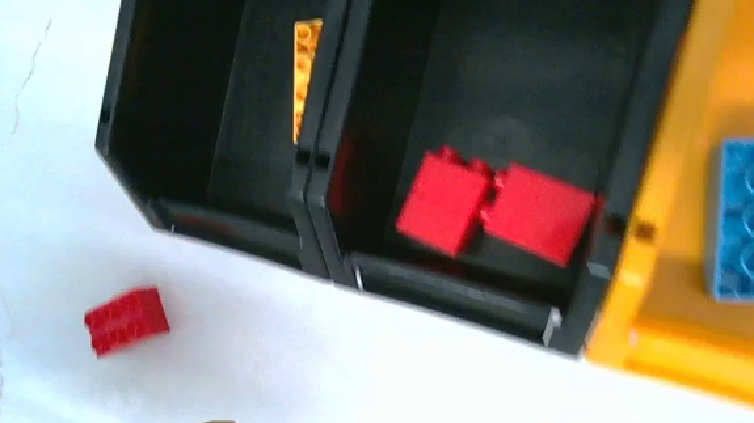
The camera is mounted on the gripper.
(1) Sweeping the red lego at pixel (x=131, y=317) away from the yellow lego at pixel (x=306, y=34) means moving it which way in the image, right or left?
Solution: left
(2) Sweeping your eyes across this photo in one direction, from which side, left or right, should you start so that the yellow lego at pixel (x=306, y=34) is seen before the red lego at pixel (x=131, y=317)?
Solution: right
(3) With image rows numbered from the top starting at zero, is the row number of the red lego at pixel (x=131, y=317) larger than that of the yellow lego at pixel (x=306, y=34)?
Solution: yes
